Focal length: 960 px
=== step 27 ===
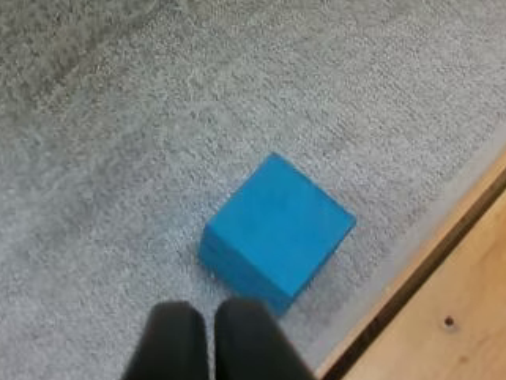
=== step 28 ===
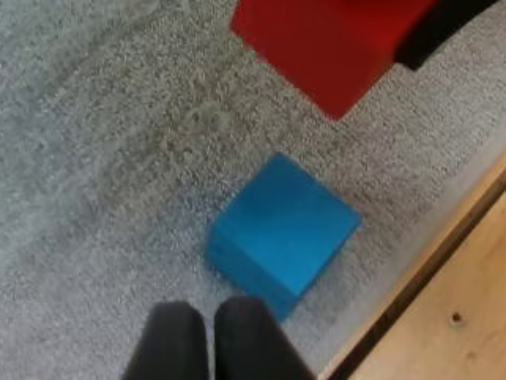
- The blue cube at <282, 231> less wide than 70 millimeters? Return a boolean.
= True
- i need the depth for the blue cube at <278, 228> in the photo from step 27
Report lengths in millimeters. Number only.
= 339
